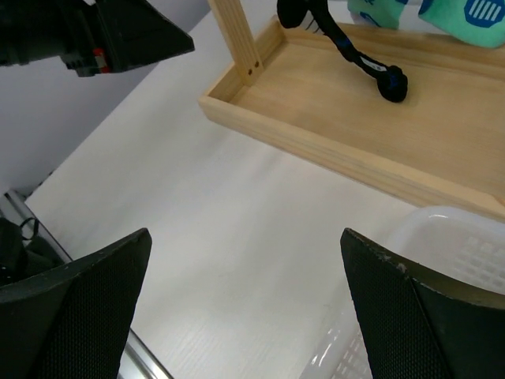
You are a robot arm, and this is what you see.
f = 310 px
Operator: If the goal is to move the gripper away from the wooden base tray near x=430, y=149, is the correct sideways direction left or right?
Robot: left
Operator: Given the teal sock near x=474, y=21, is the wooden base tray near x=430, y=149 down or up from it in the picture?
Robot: down
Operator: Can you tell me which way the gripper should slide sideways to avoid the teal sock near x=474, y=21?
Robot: left
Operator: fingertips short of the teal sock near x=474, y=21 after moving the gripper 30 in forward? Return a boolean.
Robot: False
